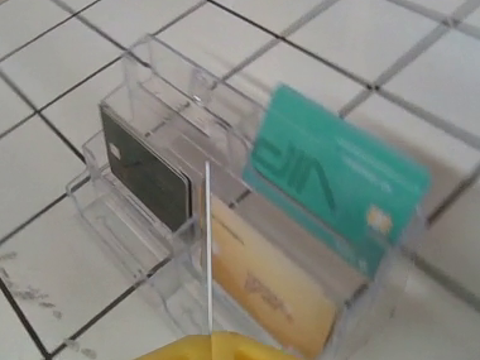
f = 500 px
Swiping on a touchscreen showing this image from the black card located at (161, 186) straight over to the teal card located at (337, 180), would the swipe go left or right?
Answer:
right
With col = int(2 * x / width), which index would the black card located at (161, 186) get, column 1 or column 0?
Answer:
column 0
